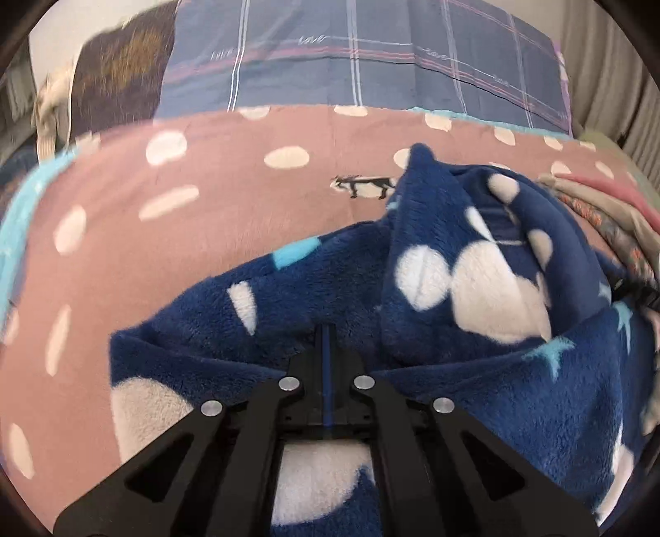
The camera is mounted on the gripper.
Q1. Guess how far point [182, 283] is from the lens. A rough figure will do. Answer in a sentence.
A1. In this image, the depth of point [182, 283] is roughly 135 mm.

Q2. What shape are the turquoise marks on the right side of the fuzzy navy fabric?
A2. Star-shaped

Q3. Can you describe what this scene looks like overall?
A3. A fuzzy navy blanket with white spots lies bunched up on a dusty pink fabric with off-white spots. Behind it is a blue-grey plaid fabric, with other folded fabrics off to the right. A black gripper reaches in from the bottom of the view.

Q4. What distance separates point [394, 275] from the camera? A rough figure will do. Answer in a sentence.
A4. The camera is separated from point [394, 275] by 97 mm.

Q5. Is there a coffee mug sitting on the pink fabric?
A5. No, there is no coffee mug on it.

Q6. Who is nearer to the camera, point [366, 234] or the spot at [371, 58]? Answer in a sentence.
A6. Of point [366, 234] and the spot at [371, 58], the camera is closer to point [366, 234].

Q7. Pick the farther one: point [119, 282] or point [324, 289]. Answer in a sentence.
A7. As for point [119, 282] and point [324, 289], the farther away is point [119, 282].

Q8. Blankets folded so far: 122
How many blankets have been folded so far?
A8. 122 blankets

